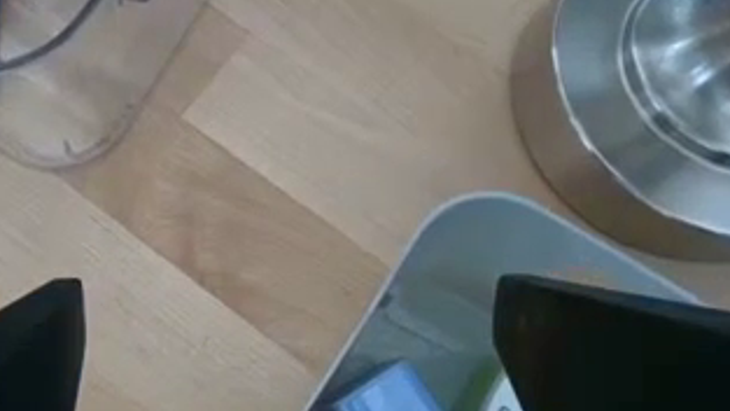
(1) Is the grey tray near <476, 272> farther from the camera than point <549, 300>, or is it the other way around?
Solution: the grey tray near <476, 272>
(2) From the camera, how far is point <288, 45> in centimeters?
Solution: 30.7 centimeters
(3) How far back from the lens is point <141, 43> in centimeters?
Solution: 29.6 centimeters
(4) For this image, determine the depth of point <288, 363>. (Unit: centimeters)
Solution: 27.0 centimeters
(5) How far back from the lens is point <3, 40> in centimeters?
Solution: 28.7 centimeters
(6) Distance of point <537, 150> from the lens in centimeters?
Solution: 30.3 centimeters
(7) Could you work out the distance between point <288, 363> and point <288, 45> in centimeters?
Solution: 12.6 centimeters
